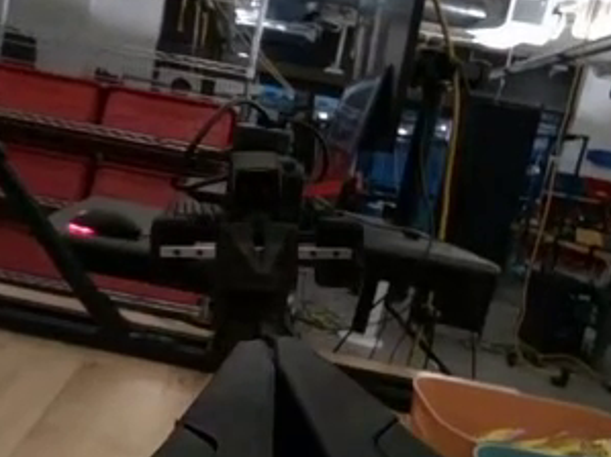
**Question:** Which is at less depth: point [105, 141] or point [489, 23]?
**Answer:** point [105, 141]

**Question:** Tell me how far into the scene point [593, 211] sits, measured from the camera. Use cm.
**Answer:** 536

**Question:** How much extra distance from the camera does point [35, 74] have compared with point [405, 52]? Use cm.
**Answer:** 149

**Question:** Looking at this photo, would you say point [193, 358] is nearer to the camera than point [129, 455]? True or false?
**Answer:** false

**Question:** Find the real distance, not the image one, between point [105, 141] and point [129, 455]. Use cm.
**Answer:** 229

**Question:** Estimate the distance that separates point [405, 52] and point [193, 358]. Use cm.
**Answer:** 61

**Question:** distance point [593, 211] and point [35, 74]
Use cm.
**Answer:** 425

